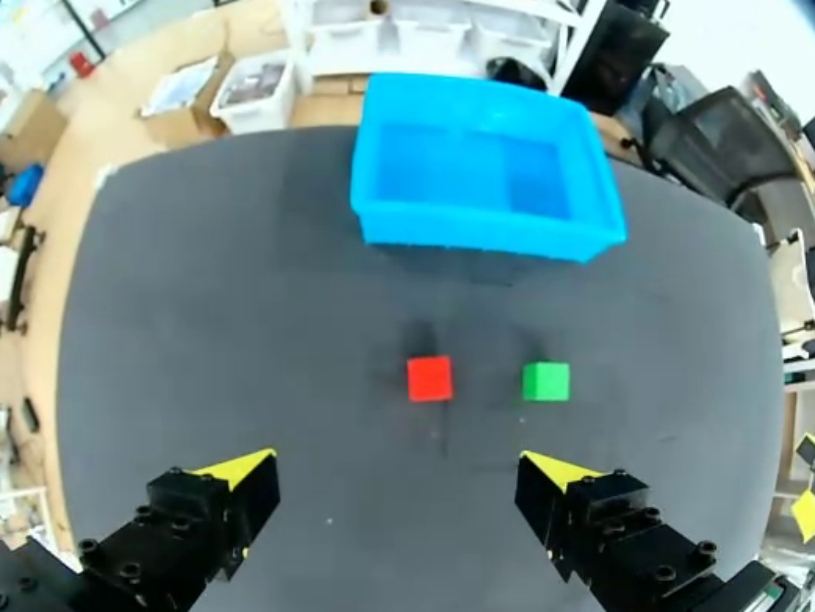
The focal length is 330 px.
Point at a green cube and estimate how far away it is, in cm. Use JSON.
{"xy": [545, 381], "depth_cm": 24.5}
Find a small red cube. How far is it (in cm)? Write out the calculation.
Location: (430, 374)
Endpoints: (429, 358), (431, 402)
Size in the image = √((431 - 429)² + (402 - 358)²) = 44 px
Real size ≈ 3.3 cm
Distance from the camera = focal length × real size / size in the image = 330 × 3.3 / 44 = 24.8 cm
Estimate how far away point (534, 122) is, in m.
0.284
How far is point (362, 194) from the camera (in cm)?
22.3
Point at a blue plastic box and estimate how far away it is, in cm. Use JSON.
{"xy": [471, 163], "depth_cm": 30.5}
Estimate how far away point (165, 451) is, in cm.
24.7
